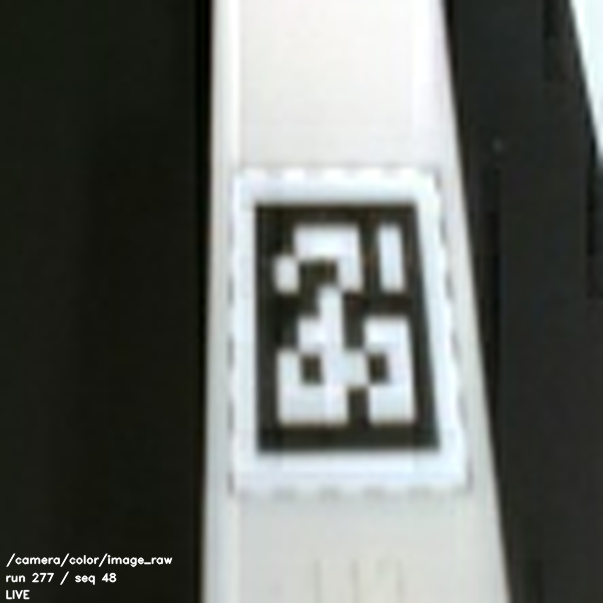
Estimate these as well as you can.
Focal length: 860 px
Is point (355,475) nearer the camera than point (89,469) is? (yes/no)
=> yes
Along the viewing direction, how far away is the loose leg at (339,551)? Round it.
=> 9 centimeters
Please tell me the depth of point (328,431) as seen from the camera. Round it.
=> 9 centimeters
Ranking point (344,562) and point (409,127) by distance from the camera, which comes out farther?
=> point (409,127)
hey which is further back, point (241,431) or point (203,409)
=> point (203,409)
